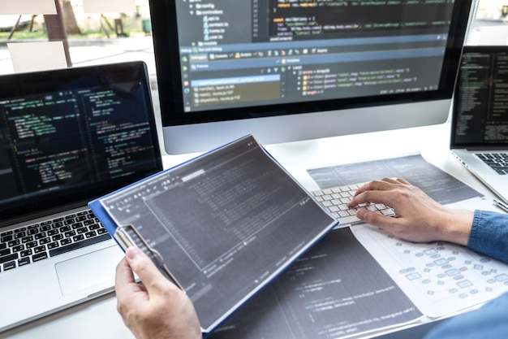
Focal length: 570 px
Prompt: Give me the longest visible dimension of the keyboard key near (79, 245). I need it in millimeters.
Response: 93 mm

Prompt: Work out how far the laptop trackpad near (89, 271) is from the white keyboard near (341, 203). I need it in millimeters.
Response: 409 mm

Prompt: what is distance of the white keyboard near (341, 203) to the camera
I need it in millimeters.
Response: 939 mm

